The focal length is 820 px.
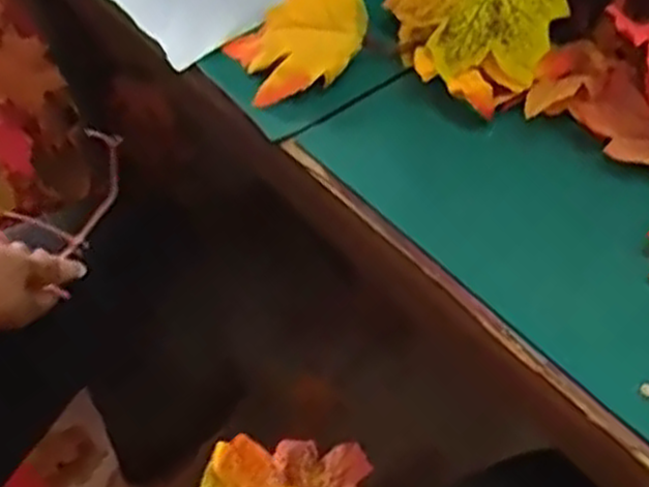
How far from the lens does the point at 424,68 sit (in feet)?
1.627

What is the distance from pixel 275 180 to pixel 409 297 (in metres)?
0.247

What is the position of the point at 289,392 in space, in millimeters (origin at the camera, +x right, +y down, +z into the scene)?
(-49, 208, 1140)

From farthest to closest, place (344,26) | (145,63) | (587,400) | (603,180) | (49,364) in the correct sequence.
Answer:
(49,364)
(145,63)
(344,26)
(603,180)
(587,400)

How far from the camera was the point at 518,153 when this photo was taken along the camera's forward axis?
477 millimetres

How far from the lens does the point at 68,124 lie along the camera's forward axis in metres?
0.970

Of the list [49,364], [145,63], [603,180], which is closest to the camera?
[603,180]

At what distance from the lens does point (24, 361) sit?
1.122 meters

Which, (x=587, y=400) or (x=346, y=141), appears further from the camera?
(x=346, y=141)

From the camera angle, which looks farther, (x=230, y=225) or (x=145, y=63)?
(x=230, y=225)

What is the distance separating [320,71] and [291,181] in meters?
0.620

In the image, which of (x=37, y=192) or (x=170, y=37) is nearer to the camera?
(x=170, y=37)

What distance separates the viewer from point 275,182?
3.721 feet

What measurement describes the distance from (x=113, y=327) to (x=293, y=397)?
0.891ft

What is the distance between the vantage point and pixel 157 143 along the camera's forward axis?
108.7 cm

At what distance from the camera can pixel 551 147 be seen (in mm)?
472

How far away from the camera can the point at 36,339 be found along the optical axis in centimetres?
112.2

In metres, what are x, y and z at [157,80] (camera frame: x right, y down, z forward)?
(-0.211, -0.207, 1.038)

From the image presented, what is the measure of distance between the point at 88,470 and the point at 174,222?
374 mm

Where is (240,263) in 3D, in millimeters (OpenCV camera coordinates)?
(-119, 28, 1159)

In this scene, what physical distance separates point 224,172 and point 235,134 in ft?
0.183

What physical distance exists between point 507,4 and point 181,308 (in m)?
0.781

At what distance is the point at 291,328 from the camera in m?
1.157
